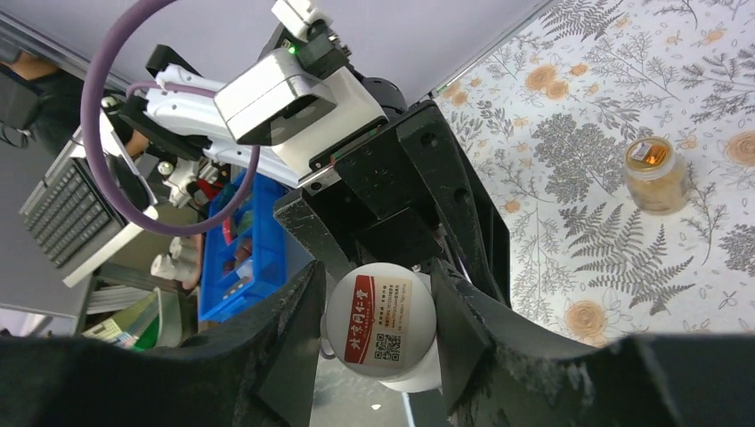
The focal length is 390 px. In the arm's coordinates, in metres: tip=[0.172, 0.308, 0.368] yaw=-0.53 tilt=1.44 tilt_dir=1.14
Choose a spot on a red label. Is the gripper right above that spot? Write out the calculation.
Red label: pixel (362, 302)
Going straight down, the gripper lands at: (609, 373)
Gap right in the picture ≈ 0.007 m (as if seen from straight overhead; perspective puts the point's pixel left of the landing spot)
Gap up in the picture ≈ -0.020 m (as if seen from straight overhead; perspective puts the point's pixel above the landing spot)
Picture right, in the arm's axes = (cos(yaw), sin(yaw)) = (cos(-0.53), sin(-0.53)) = (0.863, -0.506)
Picture up, in the arm's axes = (-sin(yaw), cos(yaw)) = (0.506, 0.863)
Move = gap right · picture right + gap up · picture up = 0.007 · (0.863, -0.506) + (-0.020) · (0.506, 0.863) = (-0.004, -0.021) m
Goal = tip + move = (0.172, 0.308) + (-0.004, -0.021) = (0.168, 0.287) m
Length of the move = √((-0.004)² + (-0.021)²) = 0.021 m
Lined up (within 0.02 m)? 0.021 ≥ 0.02, so no
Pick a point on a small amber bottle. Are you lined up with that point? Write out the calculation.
Small amber bottle: pixel (656, 178)
Going straight down, the gripper lands at: (609, 373)
Gap right in the picture ≈ 0.101 m
Gap up in the picture ≈ 0.151 m
Picture right, in the arm's axes = (cos(yaw), sin(yaw)) = (cos(-0.53), sin(-0.53)) = (0.863, -0.506)
Picture up, in the arm's axes = (-sin(yaw), cos(yaw)) = (0.506, 0.863)
Move = gap right · picture right + gap up · picture up = 0.101 · (0.863, -0.506) + 0.151 · (0.506, 0.863) = (0.164, 0.079) m
Goal = tip + move = (0.172, 0.308) + (0.164, 0.079) = (0.336, 0.387) m
Length of the move = √(0.164² + 0.079²) = 0.182 m
Lined up (within 0.02 m)? 0.182 ≥ 0.02, so no
